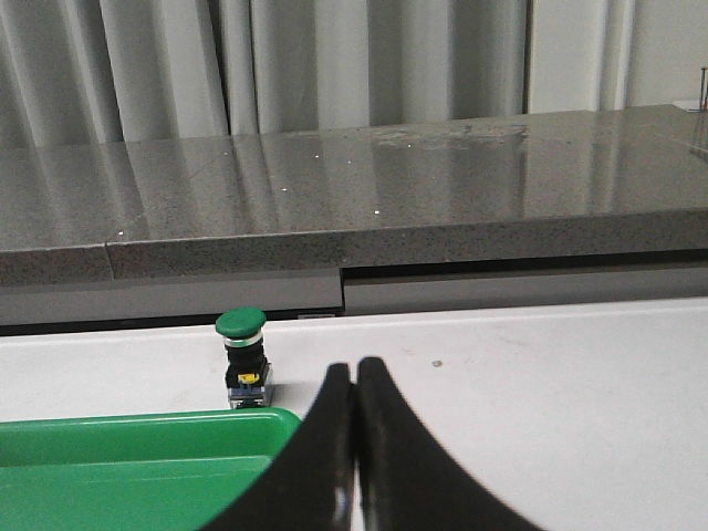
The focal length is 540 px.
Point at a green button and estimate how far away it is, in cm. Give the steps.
Location: (245, 321)
Edges: (216, 322), (264, 322)
Apparent span = 264 - 216 = 48 px
True span ≈ 3.7 cm
Depth = focal length * true span / apparent span = 540 * 3.7 / 48 = 41.6 cm
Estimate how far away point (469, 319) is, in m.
0.541
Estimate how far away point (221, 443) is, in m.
0.387
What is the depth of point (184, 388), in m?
0.470
